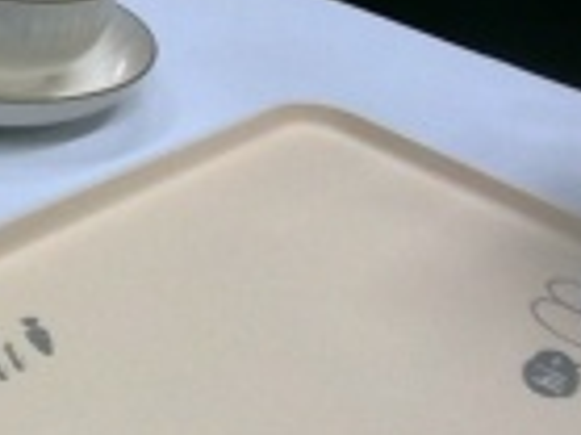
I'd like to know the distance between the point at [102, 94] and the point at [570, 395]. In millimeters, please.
231 mm.
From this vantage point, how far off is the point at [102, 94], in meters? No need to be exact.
0.43 m.
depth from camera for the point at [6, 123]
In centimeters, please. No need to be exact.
40 cm.
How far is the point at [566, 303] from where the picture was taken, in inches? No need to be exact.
17 in.
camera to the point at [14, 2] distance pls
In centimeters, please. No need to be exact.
39 cm.
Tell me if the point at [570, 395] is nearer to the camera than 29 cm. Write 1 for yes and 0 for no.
0
